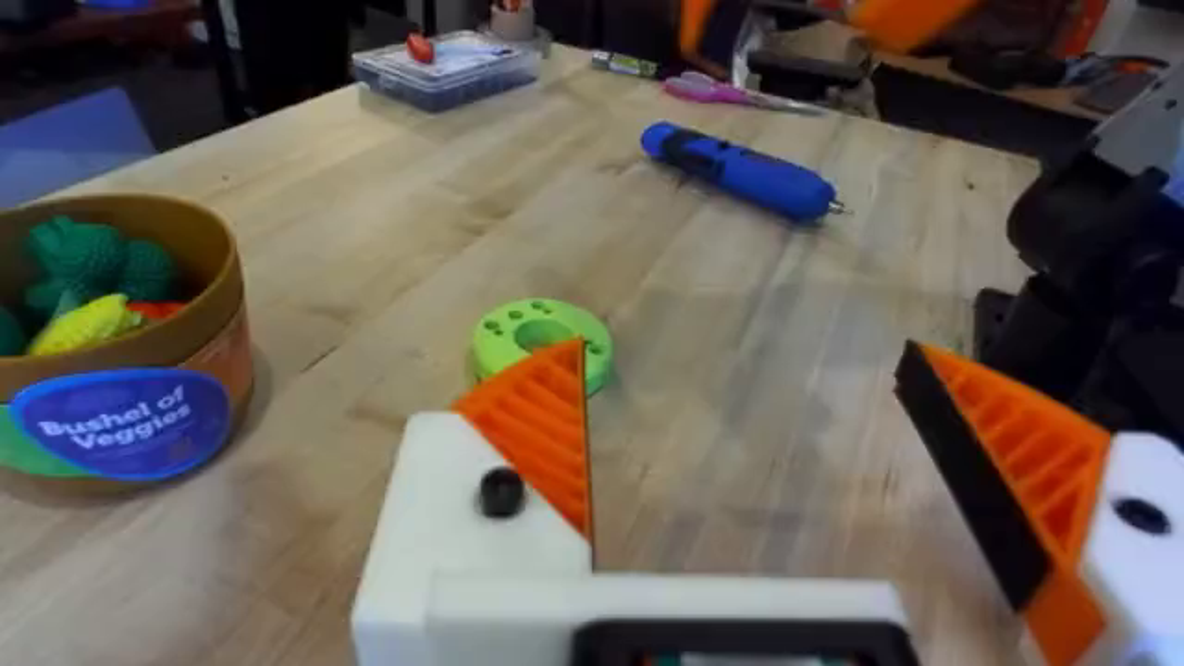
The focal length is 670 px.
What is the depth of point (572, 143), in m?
0.726
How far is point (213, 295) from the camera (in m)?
0.300
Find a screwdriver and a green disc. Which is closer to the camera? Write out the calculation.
Screwdriver: pixel (774, 184), depth ≈ 61.9 cm
Green disc: pixel (528, 324), depth ≈ 43.5 cm
Comparison: 43.5 < 61.9
Answer: green disc
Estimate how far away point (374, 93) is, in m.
0.783
